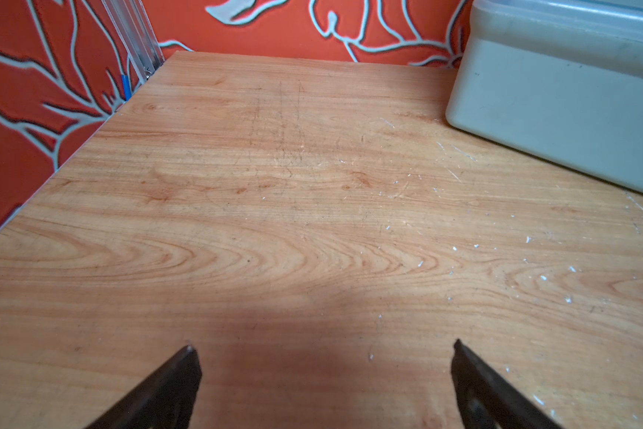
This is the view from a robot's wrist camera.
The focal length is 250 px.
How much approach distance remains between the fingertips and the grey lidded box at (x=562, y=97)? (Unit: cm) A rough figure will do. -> 18
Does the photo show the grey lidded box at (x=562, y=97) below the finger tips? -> no
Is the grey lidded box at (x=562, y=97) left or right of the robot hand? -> right
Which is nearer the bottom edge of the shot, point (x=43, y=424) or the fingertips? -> point (x=43, y=424)
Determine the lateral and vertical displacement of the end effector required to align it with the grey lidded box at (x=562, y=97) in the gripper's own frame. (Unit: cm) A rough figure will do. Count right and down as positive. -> (21, -8)
